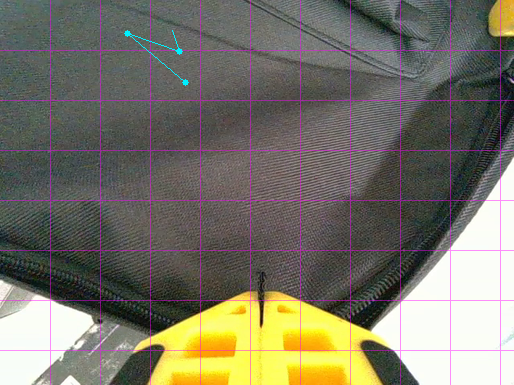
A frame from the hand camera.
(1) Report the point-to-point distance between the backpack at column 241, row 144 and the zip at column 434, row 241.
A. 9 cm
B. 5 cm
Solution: A
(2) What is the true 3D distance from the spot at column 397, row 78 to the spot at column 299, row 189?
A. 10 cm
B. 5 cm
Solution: A
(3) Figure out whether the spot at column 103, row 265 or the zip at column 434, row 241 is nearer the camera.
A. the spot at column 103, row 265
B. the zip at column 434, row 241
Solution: A
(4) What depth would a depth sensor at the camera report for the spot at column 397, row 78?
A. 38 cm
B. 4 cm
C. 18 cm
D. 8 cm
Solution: C
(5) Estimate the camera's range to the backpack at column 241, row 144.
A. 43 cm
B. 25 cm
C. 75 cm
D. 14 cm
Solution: D
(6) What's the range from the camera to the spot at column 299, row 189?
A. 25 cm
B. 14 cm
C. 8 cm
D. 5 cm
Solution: B
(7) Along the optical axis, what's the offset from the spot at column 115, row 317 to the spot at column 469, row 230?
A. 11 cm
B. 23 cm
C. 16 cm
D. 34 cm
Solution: C
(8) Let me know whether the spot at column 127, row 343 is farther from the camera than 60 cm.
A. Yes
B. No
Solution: B
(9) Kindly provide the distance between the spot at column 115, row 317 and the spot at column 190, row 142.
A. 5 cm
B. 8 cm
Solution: B
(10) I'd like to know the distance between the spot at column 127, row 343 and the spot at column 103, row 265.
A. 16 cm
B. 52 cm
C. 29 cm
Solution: A
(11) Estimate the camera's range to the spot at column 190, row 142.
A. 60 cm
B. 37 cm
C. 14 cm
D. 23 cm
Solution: C
